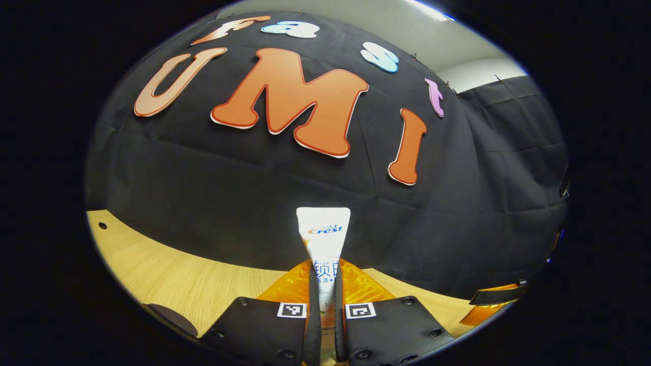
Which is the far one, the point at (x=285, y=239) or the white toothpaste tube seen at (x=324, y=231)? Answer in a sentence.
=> In this photo, of the point at (x=285, y=239) and the white toothpaste tube seen at (x=324, y=231), the more distant one is the point at (x=285, y=239).
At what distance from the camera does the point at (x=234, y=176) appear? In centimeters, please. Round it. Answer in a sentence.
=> From the lens, the point at (x=234, y=176) is about 33 centimeters away.
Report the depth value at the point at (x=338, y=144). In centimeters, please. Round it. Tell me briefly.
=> The point at (x=338, y=144) is at a depth of 42 centimeters.
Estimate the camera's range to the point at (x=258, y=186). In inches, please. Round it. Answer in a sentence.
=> The estimated depth of the point at (x=258, y=186) from the camera is 14 inches.
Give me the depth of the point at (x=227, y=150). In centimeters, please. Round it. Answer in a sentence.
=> The camera sees the point at (x=227, y=150) at a depth of 31 centimeters.
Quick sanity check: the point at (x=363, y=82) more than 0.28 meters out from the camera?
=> Yes
